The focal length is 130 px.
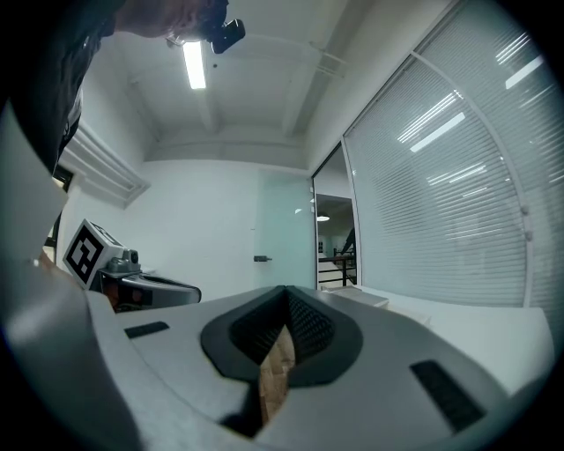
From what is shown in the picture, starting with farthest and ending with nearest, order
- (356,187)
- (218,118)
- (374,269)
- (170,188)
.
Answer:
(218,118)
(170,188)
(356,187)
(374,269)

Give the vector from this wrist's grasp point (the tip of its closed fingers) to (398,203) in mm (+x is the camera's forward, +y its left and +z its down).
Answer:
(588, -745, -170)

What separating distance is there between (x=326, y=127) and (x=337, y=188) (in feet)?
3.899

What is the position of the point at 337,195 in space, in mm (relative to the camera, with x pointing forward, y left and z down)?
(2429, -1039, -521)

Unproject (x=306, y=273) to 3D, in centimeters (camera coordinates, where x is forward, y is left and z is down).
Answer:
(181.2, -31.7, 73.5)

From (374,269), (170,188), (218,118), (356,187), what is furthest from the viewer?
(218,118)

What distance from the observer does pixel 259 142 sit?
2216 millimetres

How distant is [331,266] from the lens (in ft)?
7.945

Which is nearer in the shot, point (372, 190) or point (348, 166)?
point (372, 190)

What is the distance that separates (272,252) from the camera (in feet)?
5.757

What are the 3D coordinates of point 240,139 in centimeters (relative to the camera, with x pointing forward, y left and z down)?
(213.9, 80.2, -151.1)

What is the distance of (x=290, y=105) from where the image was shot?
68.55 inches

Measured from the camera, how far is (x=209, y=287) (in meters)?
1.528

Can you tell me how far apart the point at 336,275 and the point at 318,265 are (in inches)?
32.12

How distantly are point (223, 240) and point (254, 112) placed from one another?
89.19 inches

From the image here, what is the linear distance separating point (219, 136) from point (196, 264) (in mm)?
2221

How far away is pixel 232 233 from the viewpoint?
67.38 inches

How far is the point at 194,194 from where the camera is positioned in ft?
5.552

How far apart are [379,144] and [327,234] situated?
2.585 metres

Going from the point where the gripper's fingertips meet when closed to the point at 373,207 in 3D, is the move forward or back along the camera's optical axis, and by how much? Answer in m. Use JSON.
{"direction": "forward", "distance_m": 0.811}

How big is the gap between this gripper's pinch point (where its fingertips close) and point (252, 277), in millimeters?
1746

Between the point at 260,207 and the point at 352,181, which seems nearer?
the point at 352,181

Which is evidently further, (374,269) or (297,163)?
(297,163)

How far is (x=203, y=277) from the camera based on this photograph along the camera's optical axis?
5.037ft

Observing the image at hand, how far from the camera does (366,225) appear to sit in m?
0.981

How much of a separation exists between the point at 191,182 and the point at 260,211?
1147 millimetres

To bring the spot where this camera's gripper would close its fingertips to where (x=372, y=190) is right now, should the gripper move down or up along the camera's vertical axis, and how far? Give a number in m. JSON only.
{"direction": "up", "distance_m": 0.302}
